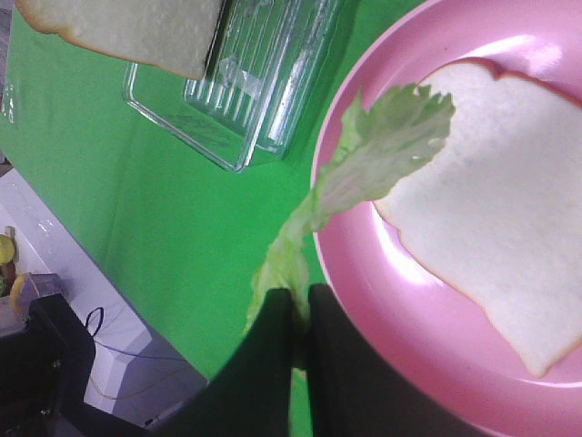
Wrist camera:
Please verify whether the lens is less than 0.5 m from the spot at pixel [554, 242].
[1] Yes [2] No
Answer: 1
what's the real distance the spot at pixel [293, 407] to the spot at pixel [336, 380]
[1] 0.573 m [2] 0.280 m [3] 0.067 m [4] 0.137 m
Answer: 2
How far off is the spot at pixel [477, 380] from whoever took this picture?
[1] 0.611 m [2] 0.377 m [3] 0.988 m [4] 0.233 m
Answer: 4
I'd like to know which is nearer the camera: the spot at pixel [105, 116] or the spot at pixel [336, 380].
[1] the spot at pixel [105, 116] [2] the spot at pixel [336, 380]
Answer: 2
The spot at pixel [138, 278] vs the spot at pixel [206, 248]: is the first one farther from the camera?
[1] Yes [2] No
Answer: 1
